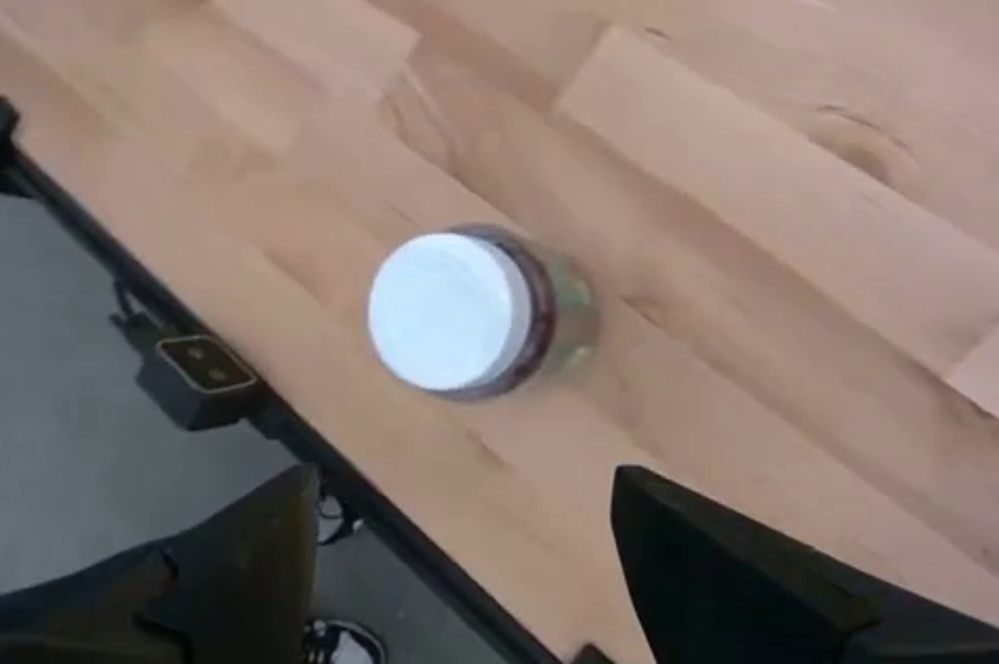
Camera-to-green-labelled jar @ (x=467, y=314) range? Measure in m. Answer in JSON.
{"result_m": 0.207}
